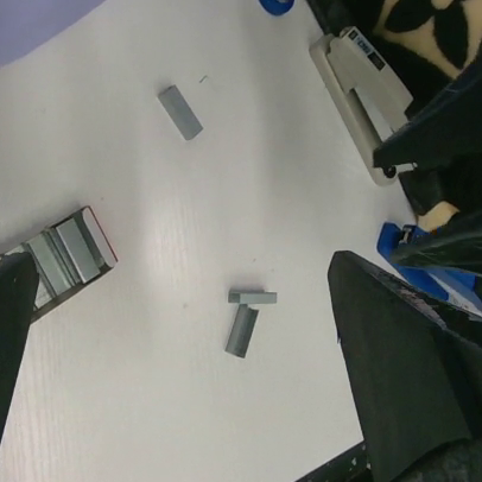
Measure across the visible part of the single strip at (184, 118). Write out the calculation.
Real size ~ 3.7 cm
Edges: (165, 89), (195, 136)
Size in pixels = sqrt((195 - 165)**2 + (136 - 89)**2) = 56 px
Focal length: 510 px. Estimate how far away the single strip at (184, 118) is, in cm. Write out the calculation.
Depth = focal length * real size / size in pixels = 510 * 3.7 / 56 = 33.7 cm
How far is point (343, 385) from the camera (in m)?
0.432
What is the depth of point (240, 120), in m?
0.388
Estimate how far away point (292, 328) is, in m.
0.401
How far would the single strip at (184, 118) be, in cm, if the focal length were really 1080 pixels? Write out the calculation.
Depth = focal length * real size / size in pixels = 1080 * 3.7 / 56 = 71.4 cm
